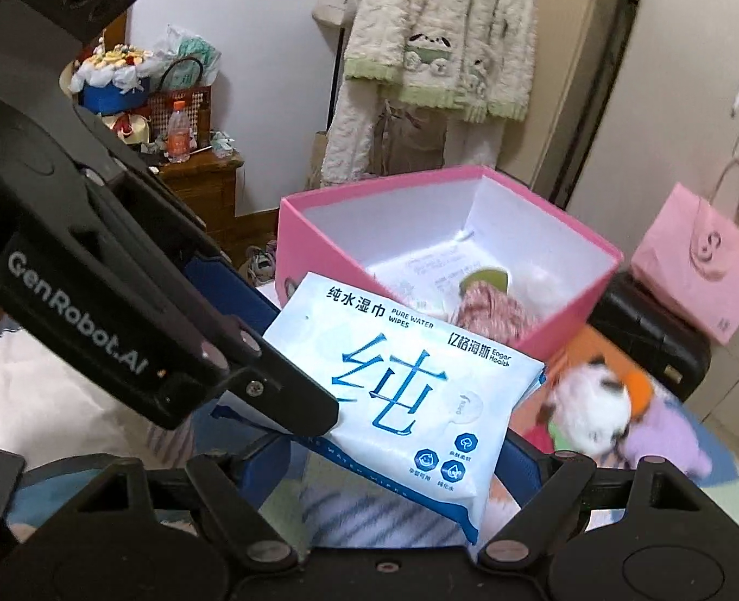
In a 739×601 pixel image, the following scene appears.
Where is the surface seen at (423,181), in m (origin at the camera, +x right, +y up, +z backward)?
(0.056, 0.126, -0.414)

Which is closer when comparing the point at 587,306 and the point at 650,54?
the point at 587,306

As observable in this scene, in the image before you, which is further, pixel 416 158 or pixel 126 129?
pixel 416 158

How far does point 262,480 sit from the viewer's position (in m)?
0.102

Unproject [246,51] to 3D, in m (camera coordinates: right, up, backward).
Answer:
(-0.436, 0.889, -1.189)

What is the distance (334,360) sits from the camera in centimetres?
15.1

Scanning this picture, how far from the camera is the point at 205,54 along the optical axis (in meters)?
1.019

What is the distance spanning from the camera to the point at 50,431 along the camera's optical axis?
1.447 feet

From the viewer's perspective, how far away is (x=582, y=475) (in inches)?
2.99

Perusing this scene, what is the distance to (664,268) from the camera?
2.477ft

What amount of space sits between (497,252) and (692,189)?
0.719 meters

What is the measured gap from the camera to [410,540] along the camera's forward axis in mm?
224

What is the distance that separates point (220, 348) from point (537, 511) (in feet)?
0.244

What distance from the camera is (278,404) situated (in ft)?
0.360

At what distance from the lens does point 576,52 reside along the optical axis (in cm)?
92.1

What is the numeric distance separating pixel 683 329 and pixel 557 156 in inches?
27.17

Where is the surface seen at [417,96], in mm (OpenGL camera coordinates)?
(114, 511, -918)

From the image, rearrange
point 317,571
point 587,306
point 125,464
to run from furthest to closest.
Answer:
point 587,306
point 125,464
point 317,571

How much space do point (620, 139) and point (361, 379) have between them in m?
1.062

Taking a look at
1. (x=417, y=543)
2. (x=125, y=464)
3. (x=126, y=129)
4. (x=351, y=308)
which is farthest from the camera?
(x=126, y=129)

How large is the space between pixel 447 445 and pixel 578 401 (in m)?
0.204

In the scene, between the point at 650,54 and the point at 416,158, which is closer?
the point at 650,54

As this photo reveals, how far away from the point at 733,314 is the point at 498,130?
2.879ft
